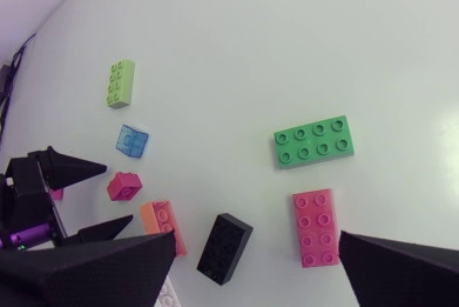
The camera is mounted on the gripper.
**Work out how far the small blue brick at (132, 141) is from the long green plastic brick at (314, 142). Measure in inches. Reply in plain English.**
Going straight from the small blue brick at (132, 141) to the long green plastic brick at (314, 142) covers 8.2 in.

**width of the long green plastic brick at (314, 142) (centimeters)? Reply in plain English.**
The span of the long green plastic brick at (314, 142) from edge to edge is 3.2 cm.

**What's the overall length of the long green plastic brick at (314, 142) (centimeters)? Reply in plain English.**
The real-world length of the long green plastic brick at (314, 142) comes to approximately 6.2 cm.

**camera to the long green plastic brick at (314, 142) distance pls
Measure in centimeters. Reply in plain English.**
From where the picture was taken, the long green plastic brick at (314, 142) is about 21.3 cm away.

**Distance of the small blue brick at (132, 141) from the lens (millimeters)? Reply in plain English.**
In camera coordinates, the small blue brick at (132, 141) has a depth of 287 mm.

